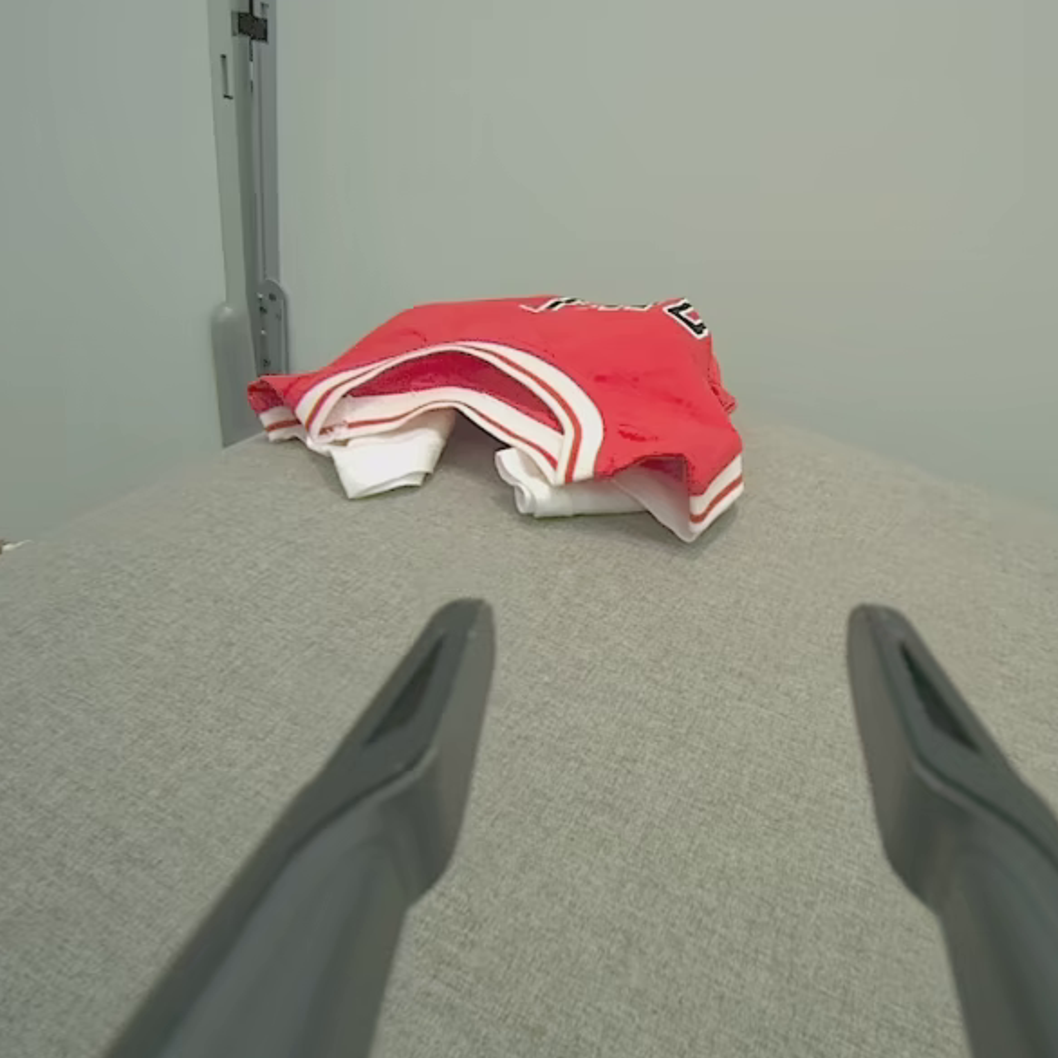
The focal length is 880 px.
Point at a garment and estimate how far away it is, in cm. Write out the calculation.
Pixel: (576, 374)
Opposite edges: (253, 407), (729, 422)
Apparent span = sqrt((729 - 253)^2 + (422 - 407)^2) = 476 px
True span ≈ 23.2 cm
Depth = focal length * true span / apparent span = 880 * 23.2 / 476 = 42.9 cm
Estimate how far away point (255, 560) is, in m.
0.332
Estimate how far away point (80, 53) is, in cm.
62.9
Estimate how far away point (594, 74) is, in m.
0.763
